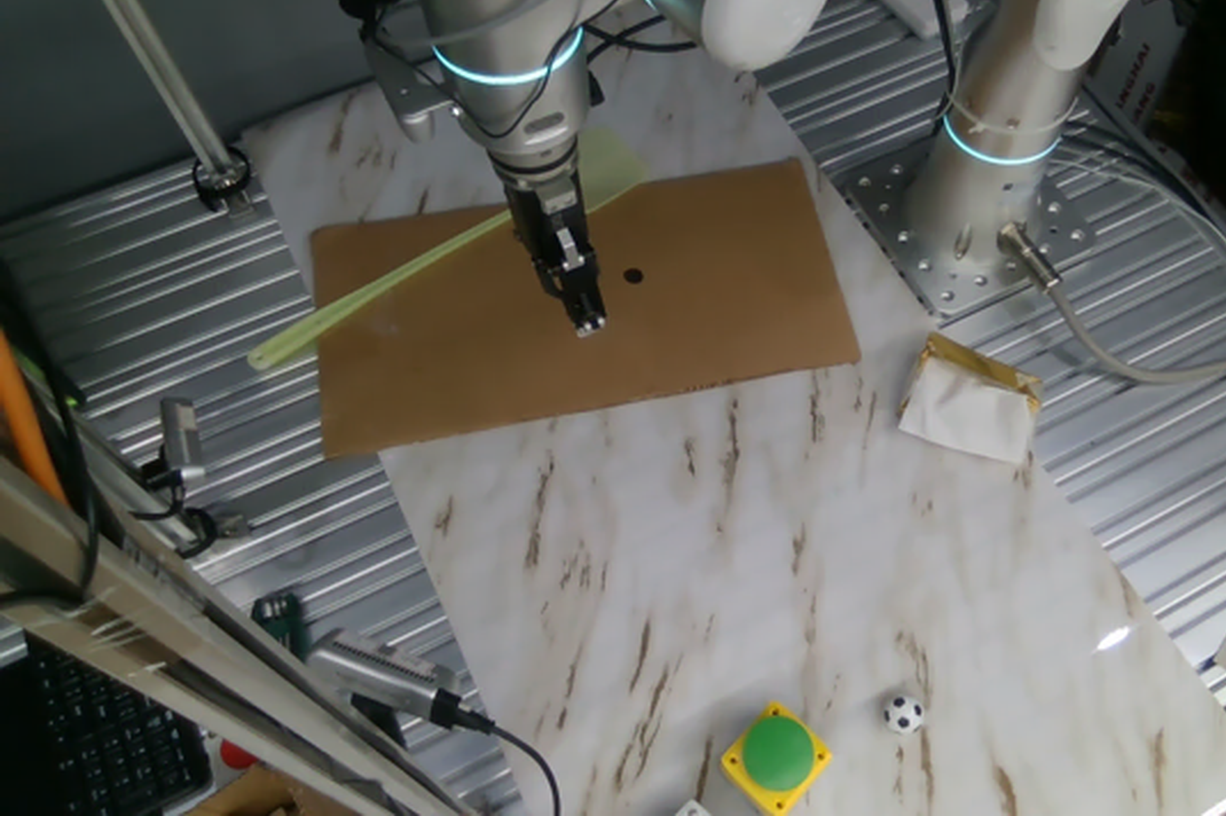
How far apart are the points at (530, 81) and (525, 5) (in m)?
0.07
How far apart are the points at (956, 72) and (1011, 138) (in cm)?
8.6
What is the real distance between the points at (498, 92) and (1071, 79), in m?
0.58
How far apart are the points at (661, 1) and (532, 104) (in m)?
0.12
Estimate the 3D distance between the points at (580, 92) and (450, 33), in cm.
11.0
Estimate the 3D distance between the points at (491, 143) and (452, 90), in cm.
4.4
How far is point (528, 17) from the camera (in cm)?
64.8
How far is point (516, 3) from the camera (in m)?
0.64
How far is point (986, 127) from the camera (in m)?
1.05
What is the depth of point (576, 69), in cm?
72.6
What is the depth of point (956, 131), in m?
1.09
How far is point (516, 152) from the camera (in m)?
0.75
